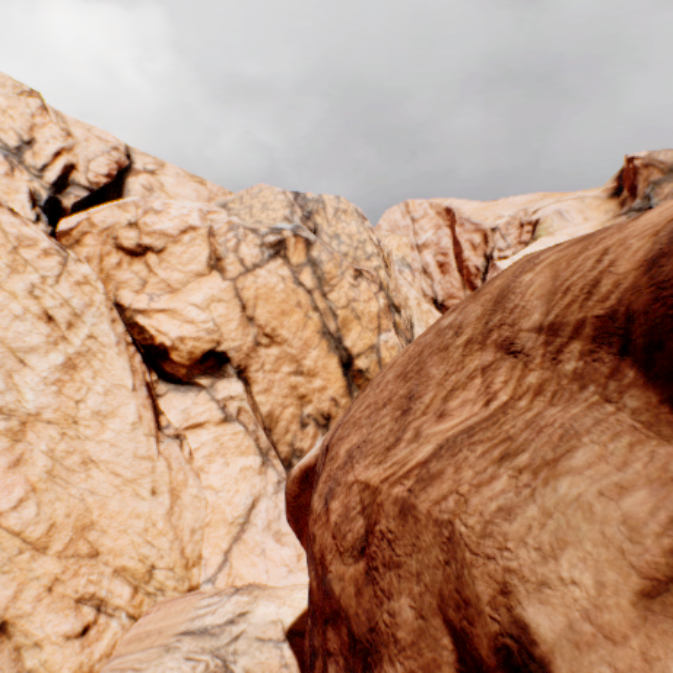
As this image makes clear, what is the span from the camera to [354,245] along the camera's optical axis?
32106mm

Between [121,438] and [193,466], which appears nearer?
[121,438]

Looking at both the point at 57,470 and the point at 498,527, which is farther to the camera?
the point at 57,470

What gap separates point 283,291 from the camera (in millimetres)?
26598

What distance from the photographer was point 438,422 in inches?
164

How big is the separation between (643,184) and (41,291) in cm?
3694

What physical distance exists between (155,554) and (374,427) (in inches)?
611

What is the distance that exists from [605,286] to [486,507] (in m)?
1.95

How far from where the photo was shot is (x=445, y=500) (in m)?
3.10

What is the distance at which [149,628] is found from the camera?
13439 millimetres

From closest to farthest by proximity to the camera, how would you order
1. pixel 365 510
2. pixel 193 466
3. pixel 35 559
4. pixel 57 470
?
pixel 365 510
pixel 35 559
pixel 57 470
pixel 193 466

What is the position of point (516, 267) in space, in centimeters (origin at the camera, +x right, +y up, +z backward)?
(201, 75, -513)

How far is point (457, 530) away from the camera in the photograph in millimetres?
2833

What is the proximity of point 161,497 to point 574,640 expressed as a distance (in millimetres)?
18739

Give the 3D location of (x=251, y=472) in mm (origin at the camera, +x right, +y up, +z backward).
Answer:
(-3686, -6098, -20681)

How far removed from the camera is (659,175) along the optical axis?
3145cm

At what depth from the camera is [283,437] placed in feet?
83.4

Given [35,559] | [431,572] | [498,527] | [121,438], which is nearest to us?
[498,527]

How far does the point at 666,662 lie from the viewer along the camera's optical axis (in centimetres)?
160

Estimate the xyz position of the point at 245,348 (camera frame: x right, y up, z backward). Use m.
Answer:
(-4.56, -0.71, -24.64)

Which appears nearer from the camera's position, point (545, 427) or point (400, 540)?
point (545, 427)

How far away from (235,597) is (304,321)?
15.5 metres

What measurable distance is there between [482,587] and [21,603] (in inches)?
624
